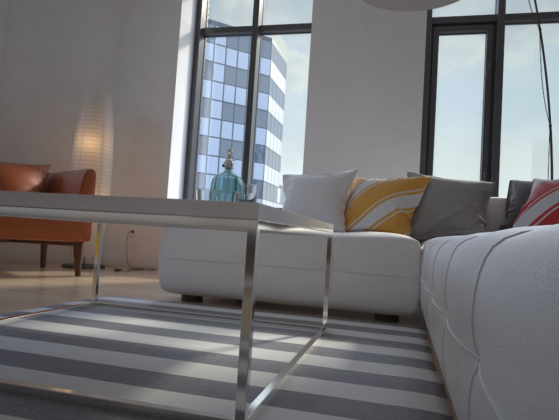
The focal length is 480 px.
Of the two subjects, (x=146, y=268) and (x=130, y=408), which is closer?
(x=130, y=408)

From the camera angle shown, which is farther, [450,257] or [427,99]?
[427,99]

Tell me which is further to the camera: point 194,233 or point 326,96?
point 326,96

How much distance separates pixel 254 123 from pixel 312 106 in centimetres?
81

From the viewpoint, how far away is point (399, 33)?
13.7 ft

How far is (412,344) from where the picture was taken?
181cm

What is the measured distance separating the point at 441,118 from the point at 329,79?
1.12 metres

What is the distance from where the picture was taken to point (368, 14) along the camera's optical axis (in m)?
4.26

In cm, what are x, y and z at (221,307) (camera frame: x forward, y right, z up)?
(241, -29, -49)

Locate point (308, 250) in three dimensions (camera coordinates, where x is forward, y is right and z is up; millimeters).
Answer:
(2383, 141, -200)

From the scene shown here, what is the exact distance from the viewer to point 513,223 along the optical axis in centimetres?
281

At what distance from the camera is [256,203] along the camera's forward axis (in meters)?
0.94

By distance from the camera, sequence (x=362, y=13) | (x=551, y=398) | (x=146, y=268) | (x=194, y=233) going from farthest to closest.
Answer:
(x=146, y=268) > (x=362, y=13) > (x=194, y=233) > (x=551, y=398)

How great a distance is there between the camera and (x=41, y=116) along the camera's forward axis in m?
4.48

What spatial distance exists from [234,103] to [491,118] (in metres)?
2.48

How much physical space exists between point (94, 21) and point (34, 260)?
7.73ft

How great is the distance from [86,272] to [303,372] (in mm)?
3032

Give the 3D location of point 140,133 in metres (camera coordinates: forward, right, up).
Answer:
(4.73, -1.36, 0.75)

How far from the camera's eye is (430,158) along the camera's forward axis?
4454 mm

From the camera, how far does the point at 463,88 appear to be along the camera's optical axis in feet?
14.7

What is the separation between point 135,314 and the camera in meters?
2.07

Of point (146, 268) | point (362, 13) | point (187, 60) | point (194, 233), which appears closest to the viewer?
point (194, 233)

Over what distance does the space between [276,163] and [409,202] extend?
2140 mm
